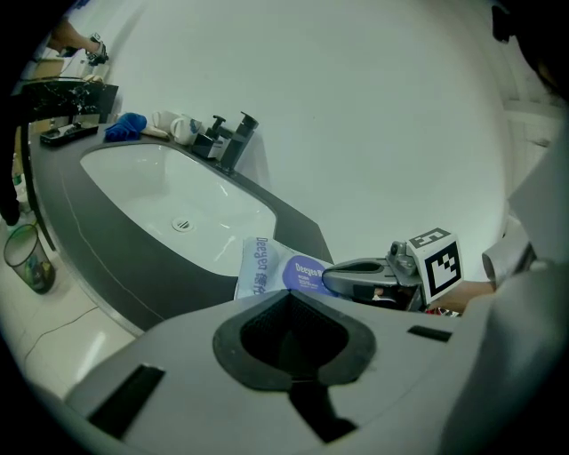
1. Is distance camera to pixel [288, 254] smaller than 9 cm? Yes or no?
no
2. Taking depth into account, what's the distance between pixel [309, 129] and pixel [295, 257]? Give it in centimetres.
Around 40.3 cm.
3. Locate the pack and estimate the distance from the camera (centimetres). It may not be in the frame, in which case answer "NOT_FOUND".
[266, 267], 15.7 cm
